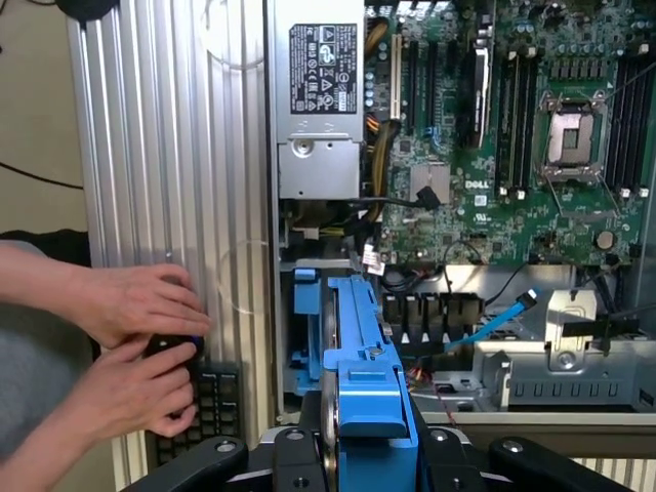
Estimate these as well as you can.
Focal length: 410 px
> Checking: how far is the keyboard at pixel (210, 405) from my camera right now?
~49.9cm
> What's the distance from my viewpoint to pixel (424, 333)?
~41.0cm
> Depth of the disk at pixel (359, 390) from the viewer?
~10.0cm
> Checking: how far is pixel (626, 240) from my camera right now?
~46.6cm
